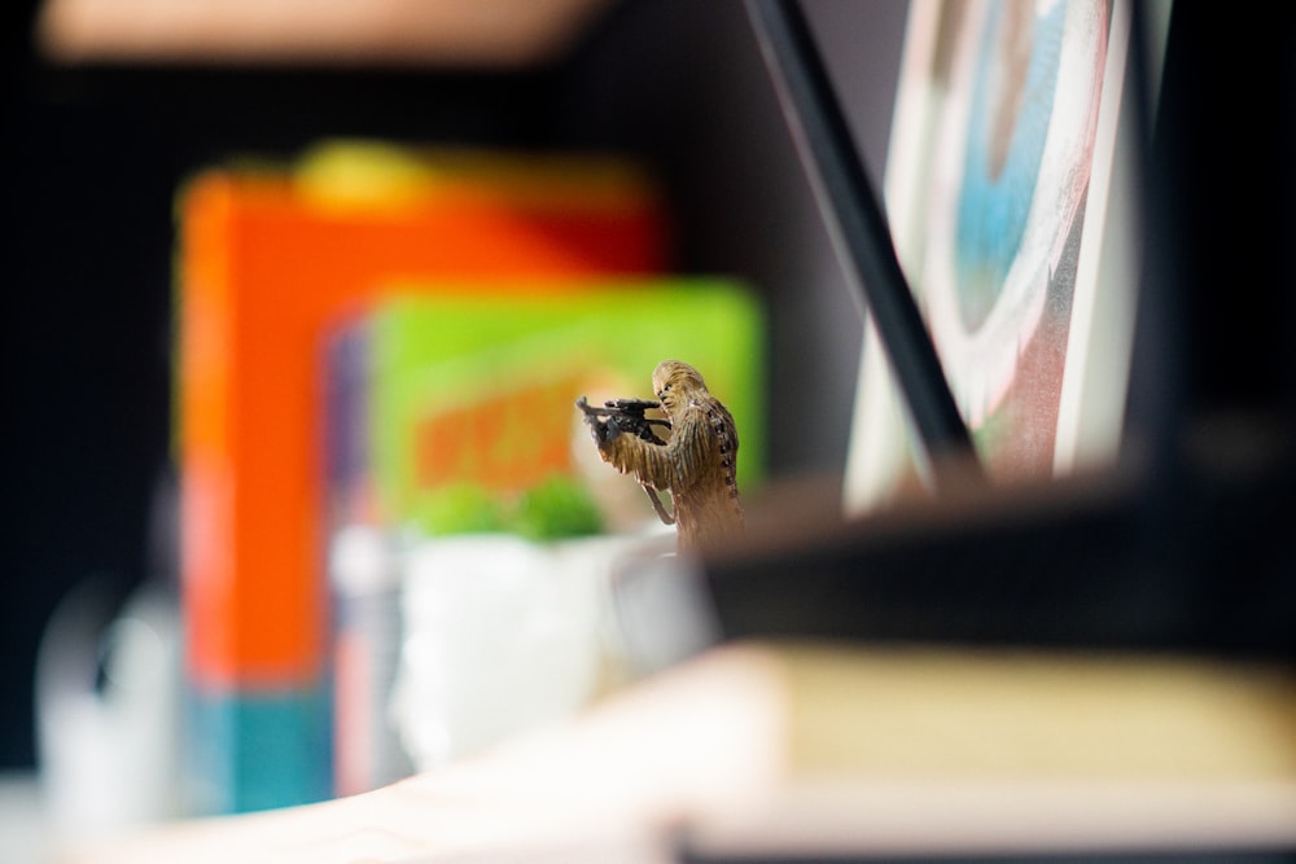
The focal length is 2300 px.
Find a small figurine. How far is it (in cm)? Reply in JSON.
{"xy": [677, 455], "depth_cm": 57.9}
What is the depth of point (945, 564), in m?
0.465
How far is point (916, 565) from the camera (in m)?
0.465
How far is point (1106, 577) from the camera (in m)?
0.468
